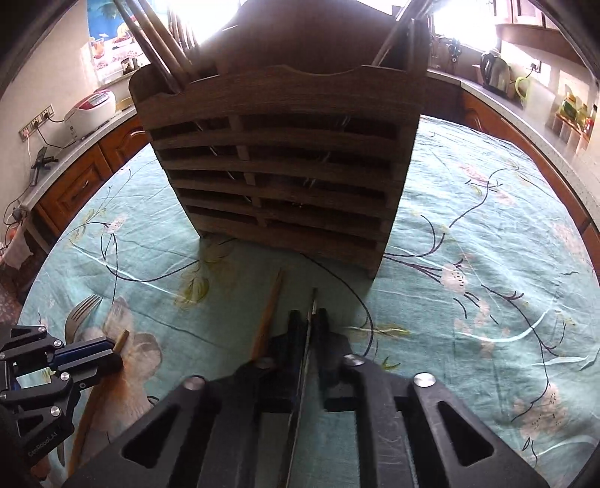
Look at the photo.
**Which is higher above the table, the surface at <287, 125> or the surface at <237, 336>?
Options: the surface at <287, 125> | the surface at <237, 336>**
the surface at <287, 125>

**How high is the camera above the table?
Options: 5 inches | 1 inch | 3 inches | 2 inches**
5 inches

